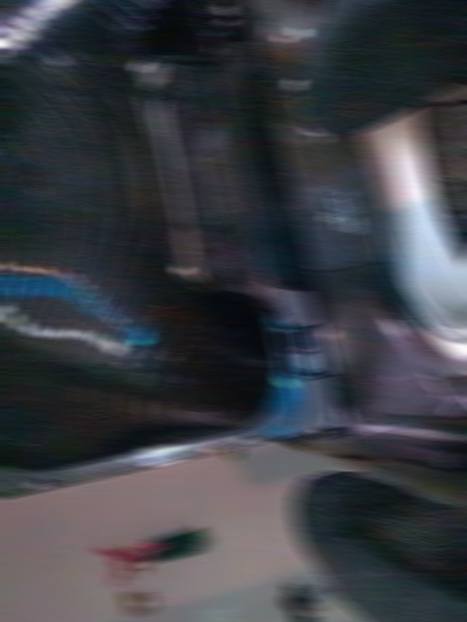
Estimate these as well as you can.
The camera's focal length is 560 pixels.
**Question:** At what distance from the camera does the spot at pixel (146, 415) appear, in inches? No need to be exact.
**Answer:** ~20 inches

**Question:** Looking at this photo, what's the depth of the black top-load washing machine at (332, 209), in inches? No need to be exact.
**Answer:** ~23 inches

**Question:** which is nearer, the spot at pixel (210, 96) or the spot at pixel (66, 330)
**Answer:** the spot at pixel (66, 330)

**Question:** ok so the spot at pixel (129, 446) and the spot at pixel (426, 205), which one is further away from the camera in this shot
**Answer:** the spot at pixel (426, 205)

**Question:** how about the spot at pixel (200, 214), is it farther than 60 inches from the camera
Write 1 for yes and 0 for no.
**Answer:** 0

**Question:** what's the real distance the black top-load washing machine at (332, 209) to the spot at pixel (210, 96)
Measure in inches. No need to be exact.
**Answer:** ~7 inches

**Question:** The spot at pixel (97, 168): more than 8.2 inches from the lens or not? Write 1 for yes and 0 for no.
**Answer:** 1

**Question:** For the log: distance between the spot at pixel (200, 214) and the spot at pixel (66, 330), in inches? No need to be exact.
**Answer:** ~7 inches

